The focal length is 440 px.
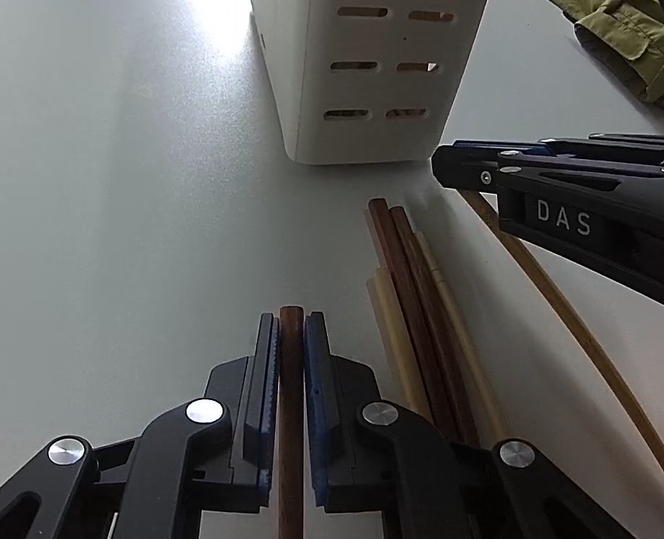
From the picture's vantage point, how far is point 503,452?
0.224ft

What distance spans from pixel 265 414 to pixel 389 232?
4.55 inches

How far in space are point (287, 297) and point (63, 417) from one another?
3.72 inches

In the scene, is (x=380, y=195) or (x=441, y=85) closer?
(x=441, y=85)

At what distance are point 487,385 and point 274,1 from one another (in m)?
0.193

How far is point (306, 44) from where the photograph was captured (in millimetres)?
146

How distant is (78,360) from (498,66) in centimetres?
32.5

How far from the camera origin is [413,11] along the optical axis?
5.51 inches

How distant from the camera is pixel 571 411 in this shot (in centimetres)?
15.5

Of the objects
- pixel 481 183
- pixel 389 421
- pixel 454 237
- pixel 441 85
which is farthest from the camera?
pixel 454 237

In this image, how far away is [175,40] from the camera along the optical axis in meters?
0.254

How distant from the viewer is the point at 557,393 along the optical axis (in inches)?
6.24

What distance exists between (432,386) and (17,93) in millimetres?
281

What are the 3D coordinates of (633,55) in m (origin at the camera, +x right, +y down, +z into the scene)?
(0.278, -0.180, 0.295)

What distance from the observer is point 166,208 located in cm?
18.0

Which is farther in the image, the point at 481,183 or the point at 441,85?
the point at 441,85

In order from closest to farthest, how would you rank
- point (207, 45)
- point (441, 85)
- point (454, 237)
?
point (441, 85), point (454, 237), point (207, 45)

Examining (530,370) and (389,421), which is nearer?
(389,421)

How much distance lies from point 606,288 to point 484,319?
0.079 metres

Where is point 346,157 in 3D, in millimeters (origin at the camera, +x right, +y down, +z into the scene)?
(7, -51, 196)

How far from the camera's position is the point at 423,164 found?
0.707 feet

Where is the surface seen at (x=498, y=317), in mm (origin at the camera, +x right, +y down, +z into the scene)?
(69, 21, 174)

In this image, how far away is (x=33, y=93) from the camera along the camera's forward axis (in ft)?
0.692
